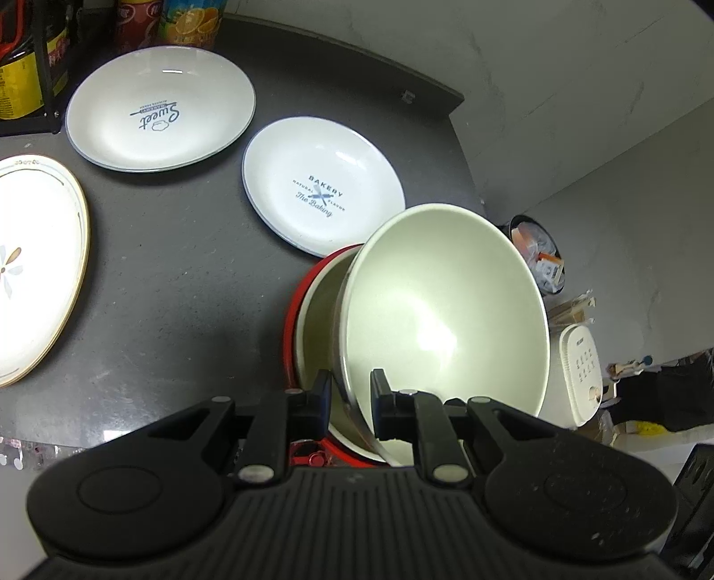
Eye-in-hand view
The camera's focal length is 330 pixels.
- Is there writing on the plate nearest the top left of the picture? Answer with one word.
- Yes
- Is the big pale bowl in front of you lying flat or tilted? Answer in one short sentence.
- The big pale bowl is tilted on its side.
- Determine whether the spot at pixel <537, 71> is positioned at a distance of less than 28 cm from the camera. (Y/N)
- N
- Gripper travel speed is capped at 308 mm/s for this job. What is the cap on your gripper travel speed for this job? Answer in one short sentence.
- My gripper travel speed is capped at 308 mm/s.
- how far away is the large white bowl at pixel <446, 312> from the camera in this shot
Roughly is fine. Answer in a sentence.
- The distance from the camera to the large white bowl at pixel <446, 312> is 21 cm.
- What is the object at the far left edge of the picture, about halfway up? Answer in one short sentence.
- It is a white plate with a gold rim and a flower design.
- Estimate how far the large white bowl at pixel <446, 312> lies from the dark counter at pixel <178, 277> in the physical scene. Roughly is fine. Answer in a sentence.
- As the crow flies, the dark counter at pixel <178, 277> to the large white bowl at pixel <446, 312> is 20 cm.
